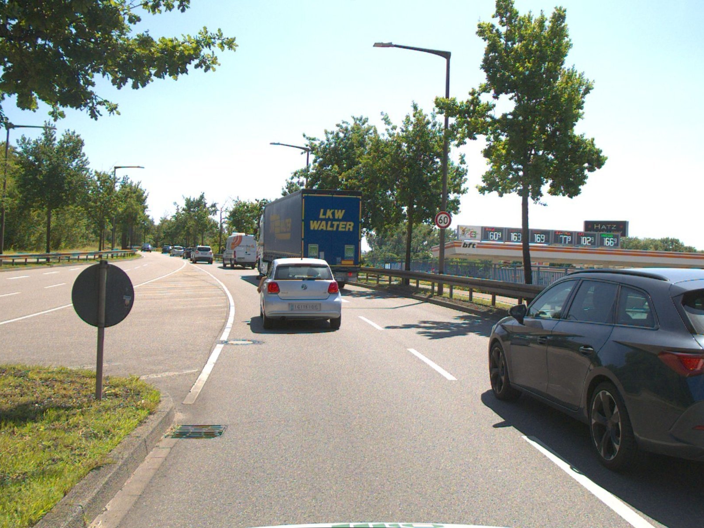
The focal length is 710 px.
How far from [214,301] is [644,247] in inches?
1491

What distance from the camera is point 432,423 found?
21.6ft

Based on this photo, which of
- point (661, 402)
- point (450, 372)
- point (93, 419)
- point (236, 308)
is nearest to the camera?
point (661, 402)

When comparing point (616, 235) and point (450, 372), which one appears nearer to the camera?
point (450, 372)

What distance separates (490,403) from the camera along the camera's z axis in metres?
7.65

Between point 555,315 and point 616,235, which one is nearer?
point 555,315

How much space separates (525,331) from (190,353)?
19.6 ft

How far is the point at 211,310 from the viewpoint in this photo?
19.3m

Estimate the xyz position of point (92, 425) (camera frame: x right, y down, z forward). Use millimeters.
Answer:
(-2122, 1257, 5801)

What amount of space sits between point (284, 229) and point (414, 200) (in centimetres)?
703

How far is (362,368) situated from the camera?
990 centimetres

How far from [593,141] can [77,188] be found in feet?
137

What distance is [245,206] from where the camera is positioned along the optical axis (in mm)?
66703

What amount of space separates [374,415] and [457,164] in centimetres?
2436

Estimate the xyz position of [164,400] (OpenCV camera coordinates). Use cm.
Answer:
(-187, 129, 708)

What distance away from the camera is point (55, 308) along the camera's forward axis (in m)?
19.3

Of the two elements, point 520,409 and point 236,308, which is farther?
point 236,308

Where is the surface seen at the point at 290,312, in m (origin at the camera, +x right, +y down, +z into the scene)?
(-1.24, 0.94, 14.30)

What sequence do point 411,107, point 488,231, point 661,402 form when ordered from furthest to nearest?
point 488,231 → point 411,107 → point 661,402

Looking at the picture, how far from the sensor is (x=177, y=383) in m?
8.76

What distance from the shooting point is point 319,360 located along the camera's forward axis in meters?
10.6

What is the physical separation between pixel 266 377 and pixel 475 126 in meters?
12.1

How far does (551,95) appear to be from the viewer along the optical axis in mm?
17576
